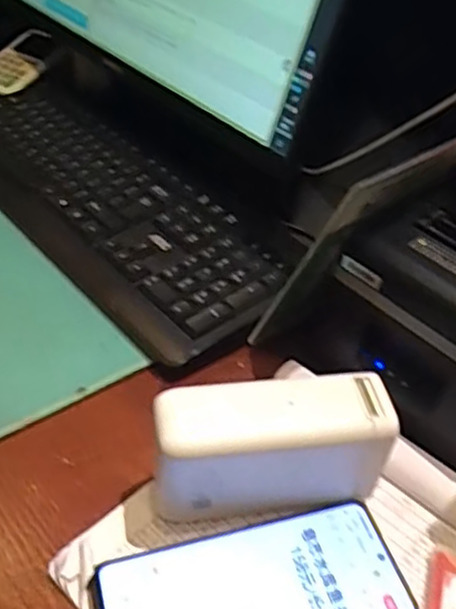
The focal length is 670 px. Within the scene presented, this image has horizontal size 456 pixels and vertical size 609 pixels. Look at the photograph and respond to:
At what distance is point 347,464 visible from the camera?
373 millimetres

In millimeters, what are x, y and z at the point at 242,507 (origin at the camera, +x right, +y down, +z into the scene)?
(8, 120, 391)

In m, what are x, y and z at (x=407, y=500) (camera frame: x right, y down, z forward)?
(0.113, 0.123, 0.417)

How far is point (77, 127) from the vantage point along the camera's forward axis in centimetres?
70.8

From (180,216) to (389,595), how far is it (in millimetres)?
362

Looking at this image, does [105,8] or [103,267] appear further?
[105,8]

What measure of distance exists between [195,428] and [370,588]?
13.1cm

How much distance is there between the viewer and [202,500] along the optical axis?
0.376m

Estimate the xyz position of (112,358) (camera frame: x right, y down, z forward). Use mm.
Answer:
(-85, 40, 493)

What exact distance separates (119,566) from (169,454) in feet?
0.239

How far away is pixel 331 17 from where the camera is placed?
0.496 metres

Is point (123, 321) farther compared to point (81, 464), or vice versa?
point (123, 321)

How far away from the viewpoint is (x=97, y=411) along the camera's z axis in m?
0.460

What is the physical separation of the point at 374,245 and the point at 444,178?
3.27 inches

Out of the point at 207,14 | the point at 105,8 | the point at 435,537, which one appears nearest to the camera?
the point at 435,537

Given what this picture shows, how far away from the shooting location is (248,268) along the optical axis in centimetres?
54.5

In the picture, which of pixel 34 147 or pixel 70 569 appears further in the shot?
pixel 34 147

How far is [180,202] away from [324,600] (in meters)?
0.375

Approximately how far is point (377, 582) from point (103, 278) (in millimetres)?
319

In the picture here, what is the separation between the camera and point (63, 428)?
447 mm

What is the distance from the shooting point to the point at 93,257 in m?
0.577

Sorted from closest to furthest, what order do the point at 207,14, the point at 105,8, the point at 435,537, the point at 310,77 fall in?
the point at 435,537 < the point at 310,77 < the point at 207,14 < the point at 105,8

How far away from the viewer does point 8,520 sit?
1.278ft
